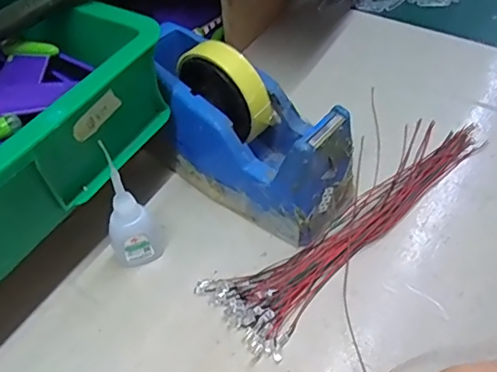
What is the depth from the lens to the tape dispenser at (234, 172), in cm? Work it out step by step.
Edges: (157, 78), (353, 178)
Physical span parallel to the image plane: about 17.4 cm
Span in pixels = sqrt((353 - 157)^2 + (178 - 78)^2) = 220 px
Focal length: about 520 px
Distance = focal length * physical span / span in pixels = 520 * 17.4 / 220 = 41.1 cm
